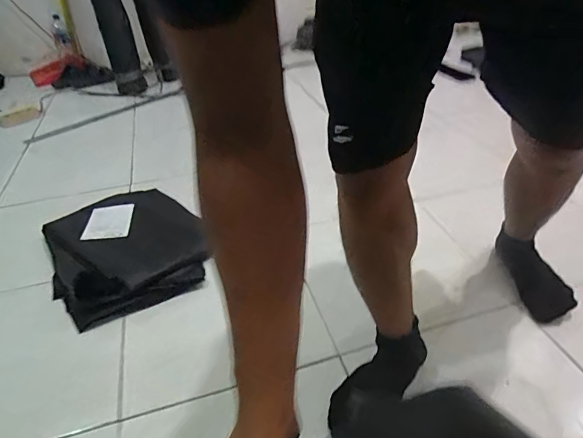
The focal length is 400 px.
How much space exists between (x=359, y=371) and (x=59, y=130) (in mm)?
1550

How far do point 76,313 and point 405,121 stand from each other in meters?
0.74

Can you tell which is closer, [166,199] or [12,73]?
[166,199]

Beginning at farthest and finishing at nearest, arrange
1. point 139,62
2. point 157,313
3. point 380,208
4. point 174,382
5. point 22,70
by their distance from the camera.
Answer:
point 22,70 > point 139,62 > point 157,313 > point 174,382 > point 380,208

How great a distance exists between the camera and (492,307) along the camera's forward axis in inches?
32.55

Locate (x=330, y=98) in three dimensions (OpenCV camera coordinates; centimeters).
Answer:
(4.9, -15.0, 49.7)

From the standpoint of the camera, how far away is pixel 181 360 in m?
0.79

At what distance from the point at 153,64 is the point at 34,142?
0.78m

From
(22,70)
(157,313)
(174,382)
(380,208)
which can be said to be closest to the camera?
(380,208)

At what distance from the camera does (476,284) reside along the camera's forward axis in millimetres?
874

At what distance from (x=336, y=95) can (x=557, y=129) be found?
1.049 ft

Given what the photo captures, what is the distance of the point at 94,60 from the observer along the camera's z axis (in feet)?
7.21

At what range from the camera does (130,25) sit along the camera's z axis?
1969mm

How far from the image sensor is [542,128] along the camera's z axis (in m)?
0.56

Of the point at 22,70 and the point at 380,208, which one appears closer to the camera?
the point at 380,208

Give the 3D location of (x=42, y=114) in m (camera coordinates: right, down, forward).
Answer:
(-1.108, -0.463, 1.779)

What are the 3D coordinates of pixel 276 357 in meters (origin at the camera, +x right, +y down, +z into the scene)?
(-0.014, 0.122, 0.352)

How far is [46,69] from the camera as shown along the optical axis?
2.30m

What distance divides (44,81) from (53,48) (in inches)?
8.07

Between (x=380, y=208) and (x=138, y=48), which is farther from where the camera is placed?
(x=138, y=48)

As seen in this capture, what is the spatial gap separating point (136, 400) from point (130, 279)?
0.27 metres

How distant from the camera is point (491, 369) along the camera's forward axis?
2.404 ft

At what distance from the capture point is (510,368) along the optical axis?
729mm
